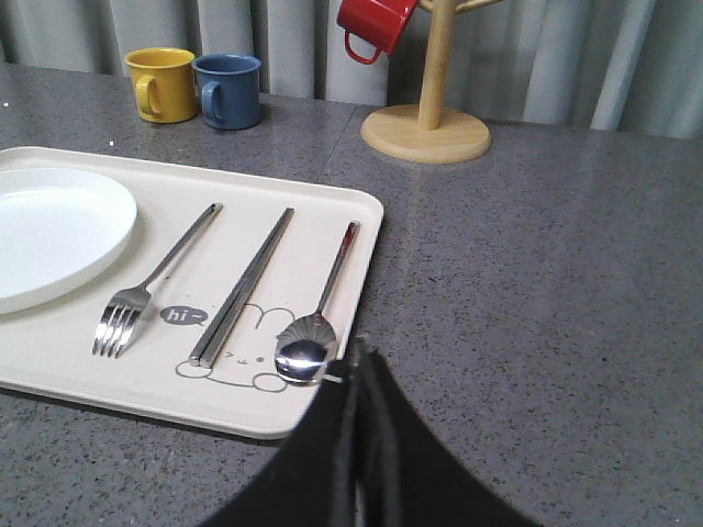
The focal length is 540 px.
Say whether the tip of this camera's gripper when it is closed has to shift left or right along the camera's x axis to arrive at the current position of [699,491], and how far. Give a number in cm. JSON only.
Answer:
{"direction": "right", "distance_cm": 17.5}

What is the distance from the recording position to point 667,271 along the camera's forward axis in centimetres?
43.1

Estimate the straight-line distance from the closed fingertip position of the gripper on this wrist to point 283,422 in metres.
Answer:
0.194

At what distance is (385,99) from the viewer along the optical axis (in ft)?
2.371

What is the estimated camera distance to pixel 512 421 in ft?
1.005

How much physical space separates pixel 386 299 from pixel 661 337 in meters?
0.187

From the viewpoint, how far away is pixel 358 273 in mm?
407

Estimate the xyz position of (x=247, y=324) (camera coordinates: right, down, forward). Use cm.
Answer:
(-6.7, 4.9, 36.0)

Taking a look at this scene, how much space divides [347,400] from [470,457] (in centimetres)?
21.9

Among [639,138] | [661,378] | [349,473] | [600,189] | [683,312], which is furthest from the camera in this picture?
[639,138]

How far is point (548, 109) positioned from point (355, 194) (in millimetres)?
329

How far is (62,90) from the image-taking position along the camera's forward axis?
69.9 centimetres

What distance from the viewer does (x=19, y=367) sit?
0.322 m

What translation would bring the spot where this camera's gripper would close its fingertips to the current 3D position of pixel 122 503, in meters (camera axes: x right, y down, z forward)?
(-0.110, 0.087, 0.141)

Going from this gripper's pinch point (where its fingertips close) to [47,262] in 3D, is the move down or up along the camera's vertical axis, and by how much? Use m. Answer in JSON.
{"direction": "up", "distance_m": 0.023}

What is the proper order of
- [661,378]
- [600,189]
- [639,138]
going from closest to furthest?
1. [661,378]
2. [600,189]
3. [639,138]

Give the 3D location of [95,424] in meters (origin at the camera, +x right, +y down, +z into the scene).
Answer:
(-0.136, 0.093, 0.293)

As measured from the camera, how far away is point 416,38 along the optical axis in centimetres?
68.6

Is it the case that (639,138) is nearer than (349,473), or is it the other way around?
(349,473)

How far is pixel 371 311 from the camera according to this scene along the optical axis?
37.8 cm

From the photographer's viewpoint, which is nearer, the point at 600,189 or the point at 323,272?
the point at 323,272

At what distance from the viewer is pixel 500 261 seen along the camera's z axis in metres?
0.433

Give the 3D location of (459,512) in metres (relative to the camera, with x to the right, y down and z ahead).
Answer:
(0.013, 0.030, 0.063)

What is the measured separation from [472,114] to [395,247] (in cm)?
34.2

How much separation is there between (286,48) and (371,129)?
18.2 centimetres

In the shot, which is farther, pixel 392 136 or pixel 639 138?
pixel 639 138

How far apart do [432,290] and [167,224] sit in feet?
0.737
